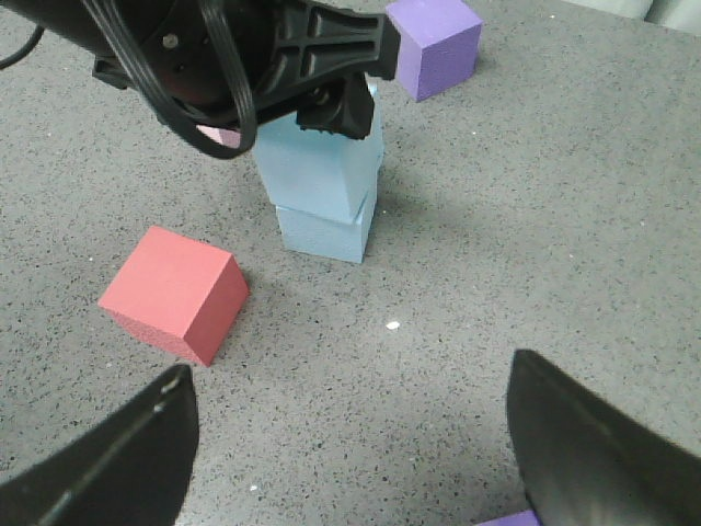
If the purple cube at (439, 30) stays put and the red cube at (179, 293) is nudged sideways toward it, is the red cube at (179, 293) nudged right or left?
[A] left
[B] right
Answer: [B] right
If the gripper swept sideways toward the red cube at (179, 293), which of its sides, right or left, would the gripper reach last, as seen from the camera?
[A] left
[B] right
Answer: [A] left
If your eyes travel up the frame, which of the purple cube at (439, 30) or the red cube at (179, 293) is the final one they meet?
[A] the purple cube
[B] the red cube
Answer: [A] the purple cube
